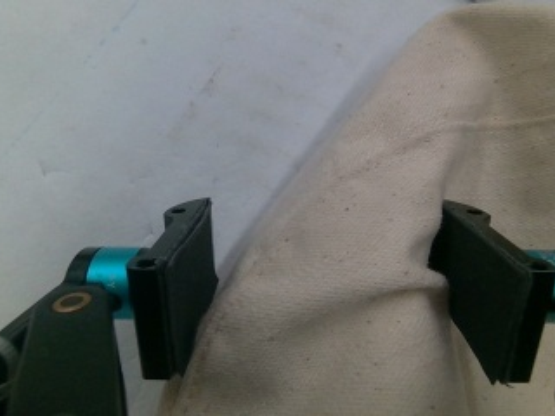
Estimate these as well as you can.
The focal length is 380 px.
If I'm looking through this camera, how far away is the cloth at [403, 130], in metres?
About 0.099m.
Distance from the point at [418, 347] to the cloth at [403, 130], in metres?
About 0.054m.
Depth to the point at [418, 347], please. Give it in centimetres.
About 8.3cm.
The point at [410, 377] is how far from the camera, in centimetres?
About 8.0cm.
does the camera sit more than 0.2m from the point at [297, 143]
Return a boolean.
False
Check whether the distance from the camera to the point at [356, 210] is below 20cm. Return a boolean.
True
